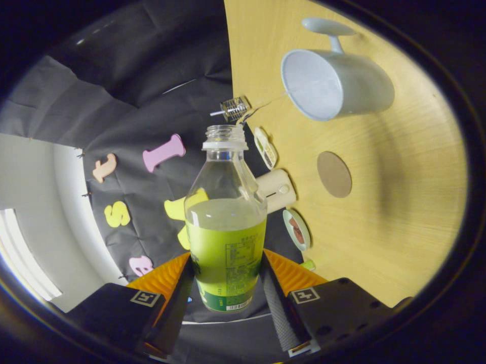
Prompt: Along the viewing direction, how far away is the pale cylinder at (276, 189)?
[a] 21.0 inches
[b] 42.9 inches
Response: a

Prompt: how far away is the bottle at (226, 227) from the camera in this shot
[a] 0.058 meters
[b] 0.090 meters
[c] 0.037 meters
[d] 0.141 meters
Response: b

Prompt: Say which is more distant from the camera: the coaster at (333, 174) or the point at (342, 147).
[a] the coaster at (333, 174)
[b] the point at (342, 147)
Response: a

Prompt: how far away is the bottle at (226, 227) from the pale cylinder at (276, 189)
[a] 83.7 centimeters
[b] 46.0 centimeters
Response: b

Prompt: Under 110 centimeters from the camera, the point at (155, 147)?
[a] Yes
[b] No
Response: a

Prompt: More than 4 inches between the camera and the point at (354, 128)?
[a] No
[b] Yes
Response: b

